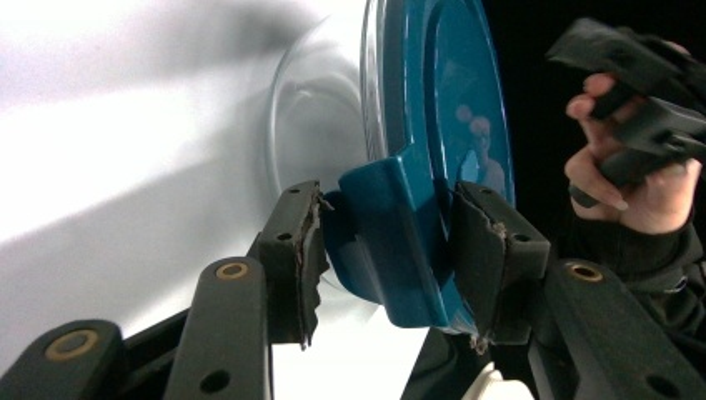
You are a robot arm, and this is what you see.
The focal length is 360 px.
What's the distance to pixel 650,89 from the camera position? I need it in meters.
0.223 meters or so.
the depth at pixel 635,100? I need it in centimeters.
Close to 23.2 centimeters.
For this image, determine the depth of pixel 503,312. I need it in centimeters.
Somewhere near 6.7 centimeters.
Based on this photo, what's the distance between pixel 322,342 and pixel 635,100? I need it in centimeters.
Close to 24.6 centimeters.
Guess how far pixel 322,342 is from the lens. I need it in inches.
6.1 inches.
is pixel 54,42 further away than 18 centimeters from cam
no
